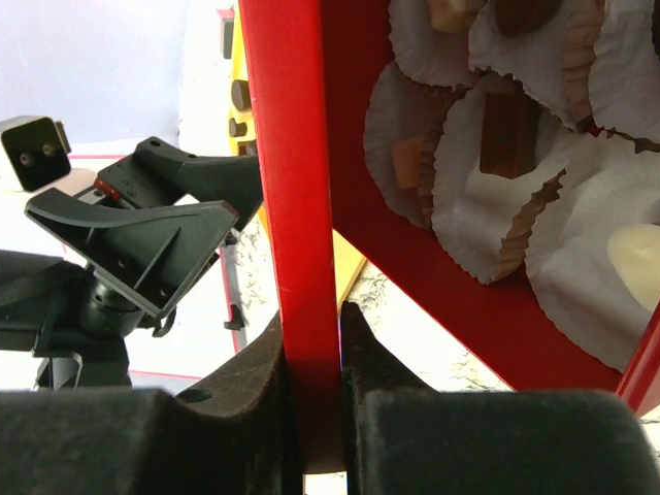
pixel (347, 370)/pixel (398, 184) farther from lens - Pixel (398, 184).
depth to pixel (648, 61) - 142 millimeters.
range pixel (372, 365) to pixel (347, 370) - 5 millimeters.
pixel (553, 67) distance from viewpoint - 169 millimeters.
camera-to-pixel (468, 189) distance - 234 millimeters.
distance from camera to pixel (372, 365) - 88 millimeters.
